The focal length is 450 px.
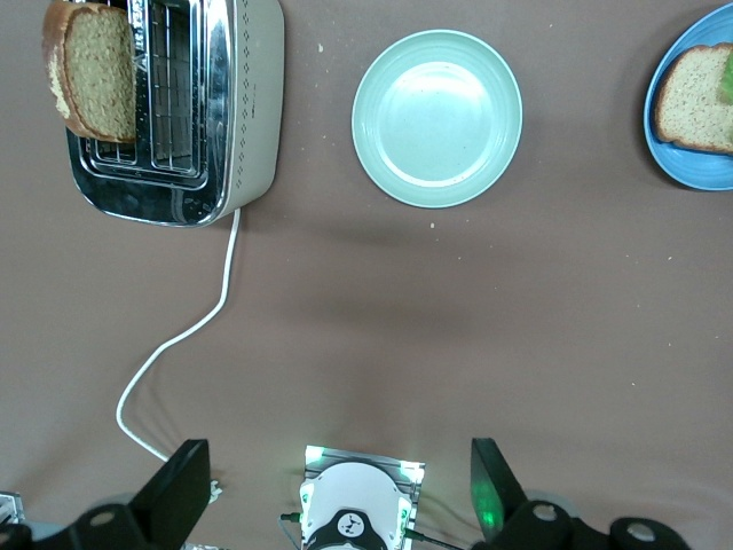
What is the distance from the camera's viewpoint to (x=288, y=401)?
2.286ft

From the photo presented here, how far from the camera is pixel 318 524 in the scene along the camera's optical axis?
0.641m

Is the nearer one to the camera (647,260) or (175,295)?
(647,260)

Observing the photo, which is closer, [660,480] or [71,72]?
[71,72]

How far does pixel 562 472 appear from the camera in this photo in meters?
0.704

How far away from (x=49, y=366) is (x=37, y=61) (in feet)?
1.487

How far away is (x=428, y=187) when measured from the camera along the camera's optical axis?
0.556 metres

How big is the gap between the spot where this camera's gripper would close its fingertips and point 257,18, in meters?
0.408

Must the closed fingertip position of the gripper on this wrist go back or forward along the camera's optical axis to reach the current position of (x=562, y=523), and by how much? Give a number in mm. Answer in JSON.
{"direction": "back", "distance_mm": 64}

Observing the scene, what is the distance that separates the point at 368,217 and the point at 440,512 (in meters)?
0.522

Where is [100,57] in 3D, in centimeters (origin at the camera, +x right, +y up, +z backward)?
(-22.1, 18.2, -36.0)

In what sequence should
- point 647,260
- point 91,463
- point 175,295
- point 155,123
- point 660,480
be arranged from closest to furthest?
point 155,123 → point 647,260 → point 175,295 → point 660,480 → point 91,463

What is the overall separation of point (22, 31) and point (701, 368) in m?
0.996

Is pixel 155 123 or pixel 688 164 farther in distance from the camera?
pixel 688 164

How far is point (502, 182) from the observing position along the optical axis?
559mm

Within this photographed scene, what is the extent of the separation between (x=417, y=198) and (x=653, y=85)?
293 millimetres

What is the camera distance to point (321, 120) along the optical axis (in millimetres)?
550

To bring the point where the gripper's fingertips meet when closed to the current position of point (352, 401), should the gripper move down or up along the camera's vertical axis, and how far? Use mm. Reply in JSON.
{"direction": "down", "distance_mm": 126}

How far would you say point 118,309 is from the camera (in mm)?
664

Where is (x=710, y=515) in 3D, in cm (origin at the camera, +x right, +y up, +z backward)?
(54.6, -37.7, -70.9)

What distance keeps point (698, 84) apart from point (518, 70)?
7.67 inches

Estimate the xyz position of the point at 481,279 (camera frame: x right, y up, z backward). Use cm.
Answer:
(15.1, 0.1, -60.4)

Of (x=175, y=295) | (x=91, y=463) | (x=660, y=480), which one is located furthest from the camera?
(x=91, y=463)

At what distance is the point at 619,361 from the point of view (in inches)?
24.80

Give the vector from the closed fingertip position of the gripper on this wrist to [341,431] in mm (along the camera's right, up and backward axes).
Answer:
(-35, -180, -545)

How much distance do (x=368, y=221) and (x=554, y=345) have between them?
1.043 ft

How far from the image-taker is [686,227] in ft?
1.840
